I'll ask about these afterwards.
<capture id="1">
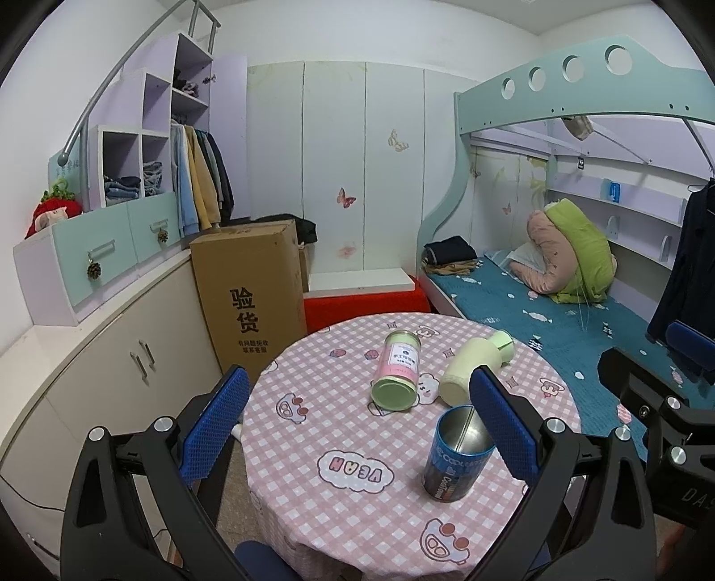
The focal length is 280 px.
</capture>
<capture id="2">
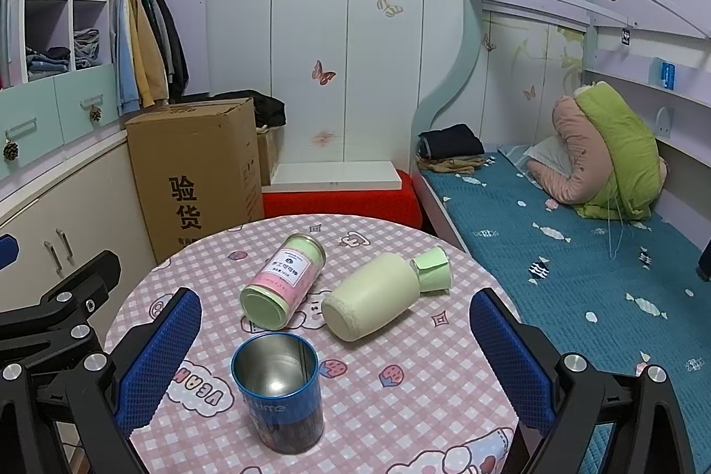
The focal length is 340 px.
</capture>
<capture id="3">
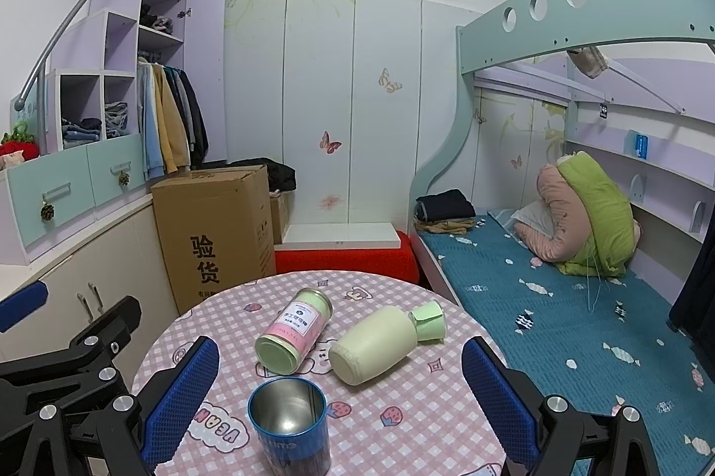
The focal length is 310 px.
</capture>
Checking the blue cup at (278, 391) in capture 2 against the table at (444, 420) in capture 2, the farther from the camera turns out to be the table.
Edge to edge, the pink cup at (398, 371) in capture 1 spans 2.5 inches.
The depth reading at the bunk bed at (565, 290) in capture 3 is 43.1 inches.
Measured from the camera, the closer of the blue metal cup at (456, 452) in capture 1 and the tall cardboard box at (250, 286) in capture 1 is the blue metal cup.
